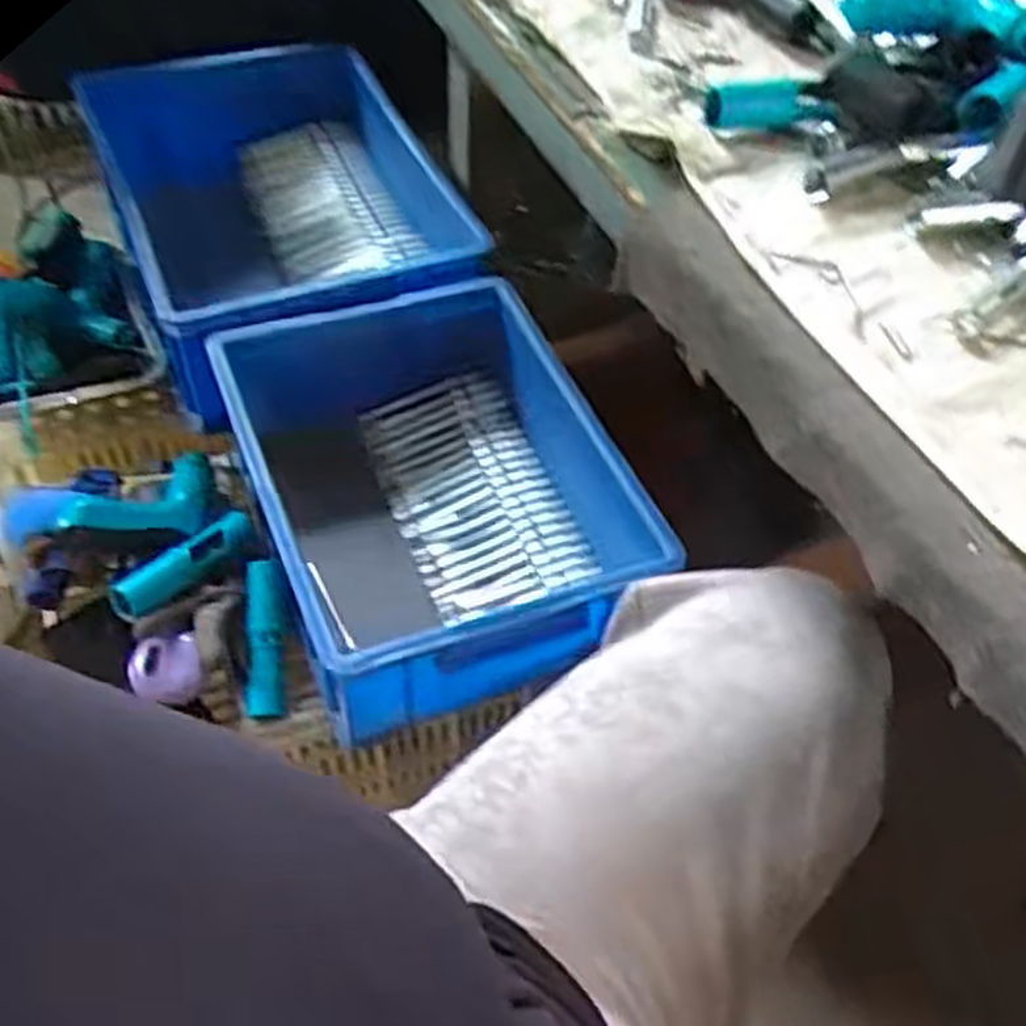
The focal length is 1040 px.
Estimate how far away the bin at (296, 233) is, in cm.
93.9
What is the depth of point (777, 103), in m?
0.663
